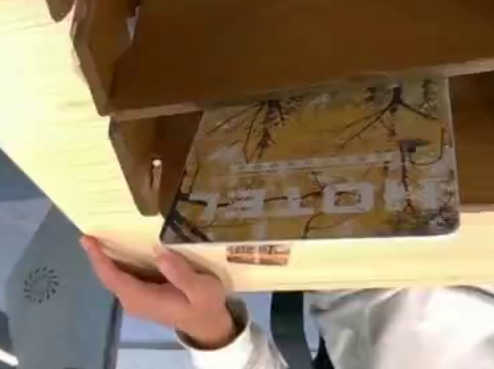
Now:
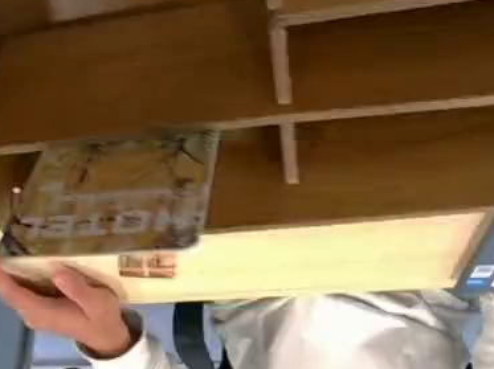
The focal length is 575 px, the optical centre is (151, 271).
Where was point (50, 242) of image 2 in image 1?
[235, 224]
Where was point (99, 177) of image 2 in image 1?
[289, 142]
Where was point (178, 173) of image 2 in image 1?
[402, 134]
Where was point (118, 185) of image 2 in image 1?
[318, 151]
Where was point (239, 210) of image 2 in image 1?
[465, 184]
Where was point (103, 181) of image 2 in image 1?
[295, 146]
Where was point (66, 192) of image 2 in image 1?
[246, 161]
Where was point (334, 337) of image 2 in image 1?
[452, 332]
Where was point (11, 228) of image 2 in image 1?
[178, 206]
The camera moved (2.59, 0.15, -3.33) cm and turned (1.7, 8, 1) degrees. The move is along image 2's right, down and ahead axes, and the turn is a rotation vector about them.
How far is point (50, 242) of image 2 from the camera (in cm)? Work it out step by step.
In image 1: (235, 224)
Lens distortion: small
Corrected for the turn = (235, 224) rotated by (-1.7, -8, -1) degrees = (153, 241)
Shift in x = 153 - 50 = 103 px
Pixels from centre = 153 - 151 = 2 px
Depth = (focal length * move right - pixels from centre * move ahead) / shift = (575 * 2.59 - 2 * (-3.33)) / 103 = (1489.25 - (-6.66)) / 103 = 1495.91 / 103 = 14.5 cm
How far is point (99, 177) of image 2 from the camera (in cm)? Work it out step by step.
In image 1: (289, 142)
Lens distortion: small
Corrected for the turn = (289, 142) rotated by (-1.7, -8, -1) degrees = (204, 161)
Shift in x = 204 - 99 = 105 px
Pixels from centre = 204 - 151 = 53 px
Depth = (focal length * move right - pixels from centre * move ahead) / shift = (575 * 2.59 - 53 * (-3.33)) / 105 = (1489.25 - (-176.49)) / 105 = 1665.74 / 105 = 15.9 cm
